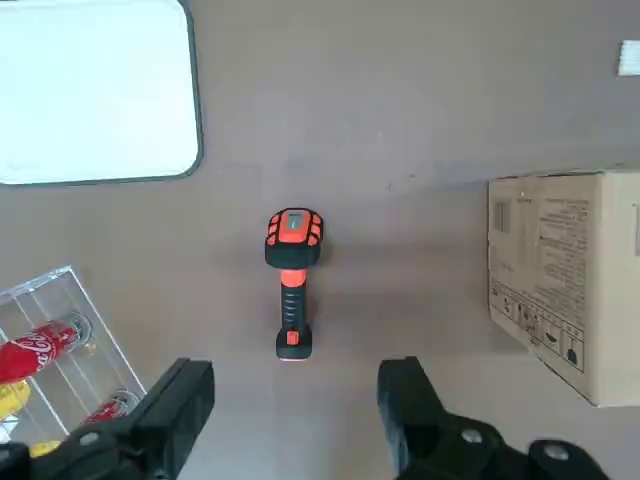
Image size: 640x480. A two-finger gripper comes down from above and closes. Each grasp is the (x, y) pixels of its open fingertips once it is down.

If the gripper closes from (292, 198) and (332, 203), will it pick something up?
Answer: No

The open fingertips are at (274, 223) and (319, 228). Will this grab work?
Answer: No

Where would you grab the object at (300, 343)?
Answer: [[274, 284], [313, 286]]

